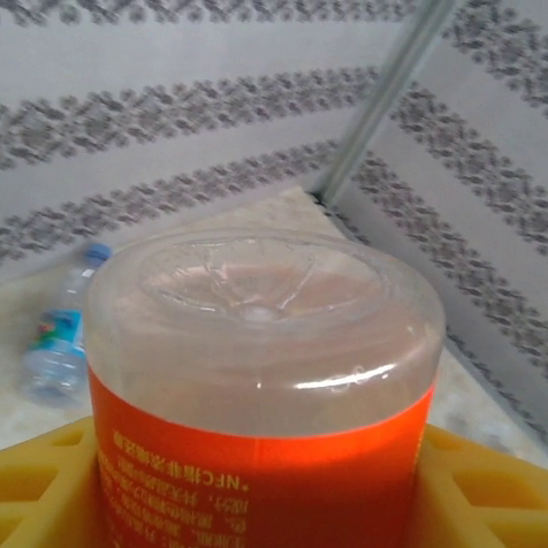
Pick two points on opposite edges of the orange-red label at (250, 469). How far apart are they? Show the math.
True size ~ 4.9 cm
Endpoints: (99, 461), (412, 479)
Size in the image = sqrt((412 - 99)**2 + (479 - 461)**2) = 314 px
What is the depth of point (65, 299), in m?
0.52
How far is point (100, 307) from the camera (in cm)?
7.1
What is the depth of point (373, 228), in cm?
82.1
